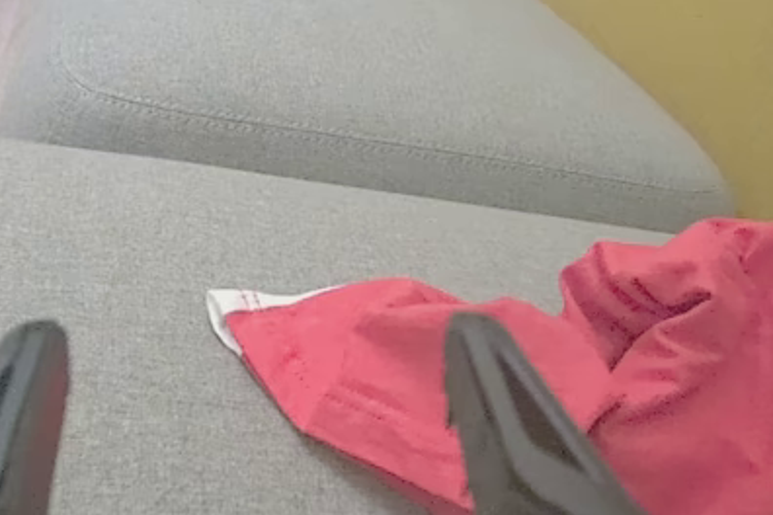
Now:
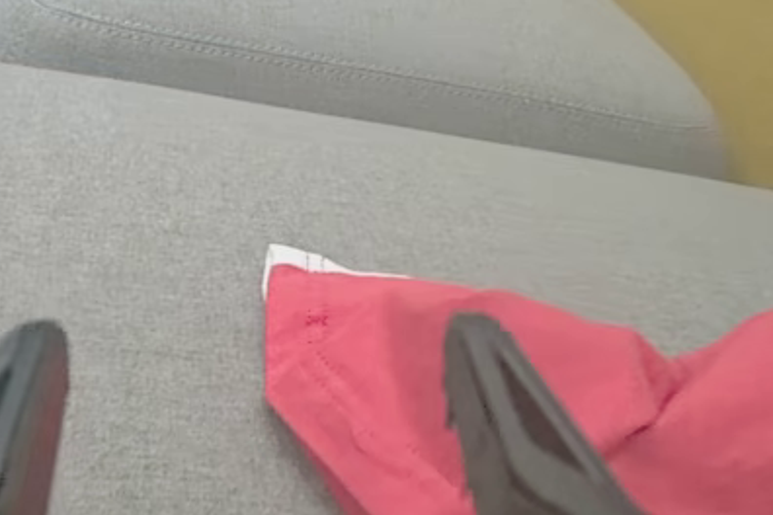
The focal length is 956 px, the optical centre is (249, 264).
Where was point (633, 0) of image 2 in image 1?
[643, 70]
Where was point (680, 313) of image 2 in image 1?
hidden
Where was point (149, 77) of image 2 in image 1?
[186, 153]
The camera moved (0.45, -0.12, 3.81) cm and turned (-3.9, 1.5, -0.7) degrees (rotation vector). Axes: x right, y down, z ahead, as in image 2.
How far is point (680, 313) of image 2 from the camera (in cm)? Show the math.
Same point in image 1: hidden, so can't triangulate
Estimated depth: about 34.9 cm
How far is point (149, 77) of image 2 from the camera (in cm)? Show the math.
Same point in image 1: (186, 153)
Lens distortion: small
With the camera's turn undone = (186, 153) rotated by (3.9, -1.5, 0.7) degrees = (162, 85)
Shift in x = 162 - 149 = 13 px
Pixels from centre = 162 - 249 = -87 px
Depth = (focal length * move right - pixels from centre * move ahead) / shift = (956 * 0.45 - (-87) * 3.81) / 13 = (430.2 - (-331.47)) / 13 = 761.67 / 13 = 58.6 cm
